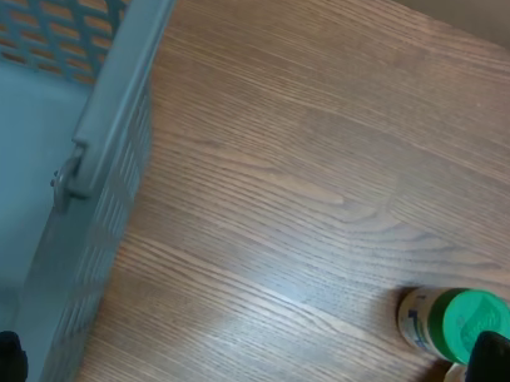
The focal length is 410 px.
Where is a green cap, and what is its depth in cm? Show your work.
Location: (470, 312)
Endpoints: (433, 339), (505, 304)
Size in the image = √((505 - 433)² + (339 - 304)²) = 80 px
Actual size ≈ 7.0 cm
Depth = focal length × actual size / size in the image = 410 × 7.0 / 80 = 35.9 cm
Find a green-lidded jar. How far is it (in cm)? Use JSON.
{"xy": [445, 316], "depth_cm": 34.2}
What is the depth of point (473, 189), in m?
0.454
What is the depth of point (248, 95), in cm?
45.8
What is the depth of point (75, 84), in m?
0.402
